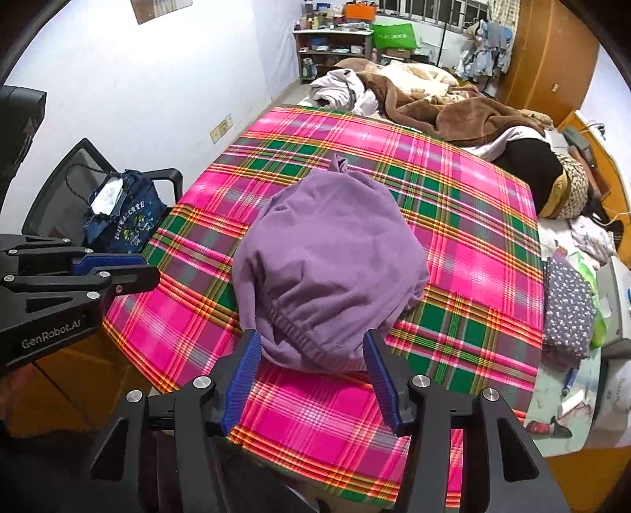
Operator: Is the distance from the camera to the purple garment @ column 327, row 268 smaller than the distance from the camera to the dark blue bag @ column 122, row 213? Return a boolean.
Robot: True
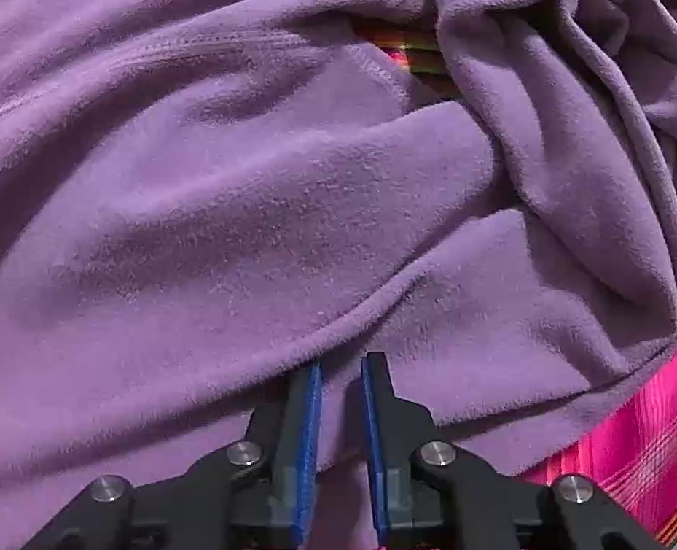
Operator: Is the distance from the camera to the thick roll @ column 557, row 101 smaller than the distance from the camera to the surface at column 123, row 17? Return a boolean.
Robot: False
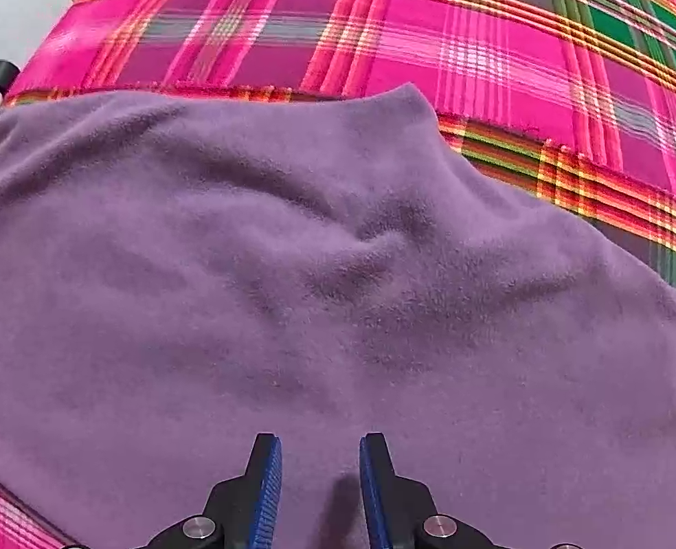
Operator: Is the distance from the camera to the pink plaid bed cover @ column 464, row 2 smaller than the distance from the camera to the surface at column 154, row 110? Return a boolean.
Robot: False
